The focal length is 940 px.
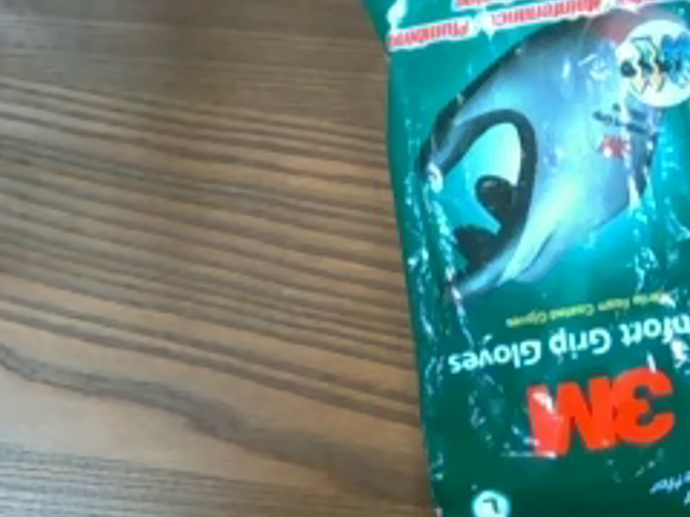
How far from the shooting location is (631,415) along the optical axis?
1.203ft

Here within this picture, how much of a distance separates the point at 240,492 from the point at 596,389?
15.1 centimetres

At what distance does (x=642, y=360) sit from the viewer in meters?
0.36

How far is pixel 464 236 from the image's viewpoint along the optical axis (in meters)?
0.36

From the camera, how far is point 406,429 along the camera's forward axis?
38.4 centimetres

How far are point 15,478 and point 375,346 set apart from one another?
0.525 ft

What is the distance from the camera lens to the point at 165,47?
1.252 ft

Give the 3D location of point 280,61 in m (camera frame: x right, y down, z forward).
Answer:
(-0.026, -0.079, 0.382)

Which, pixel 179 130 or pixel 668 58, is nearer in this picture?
pixel 668 58

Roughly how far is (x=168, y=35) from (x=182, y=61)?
0.01m

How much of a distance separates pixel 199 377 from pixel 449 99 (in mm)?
150

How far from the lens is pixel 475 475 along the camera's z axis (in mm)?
373

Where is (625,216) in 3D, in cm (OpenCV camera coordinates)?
(10.6, -1.6, 35.8)

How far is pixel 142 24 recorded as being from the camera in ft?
1.25

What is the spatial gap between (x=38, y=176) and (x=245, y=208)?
0.282 ft

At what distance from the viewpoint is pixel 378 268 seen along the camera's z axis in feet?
1.26

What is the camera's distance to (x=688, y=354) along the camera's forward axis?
0.36 meters

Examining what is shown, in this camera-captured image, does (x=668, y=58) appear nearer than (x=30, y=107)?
Yes

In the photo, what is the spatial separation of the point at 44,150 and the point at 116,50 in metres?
0.05

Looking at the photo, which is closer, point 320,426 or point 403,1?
point 403,1

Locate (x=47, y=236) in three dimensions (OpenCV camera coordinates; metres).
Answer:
(-0.122, -0.009, 0.382)
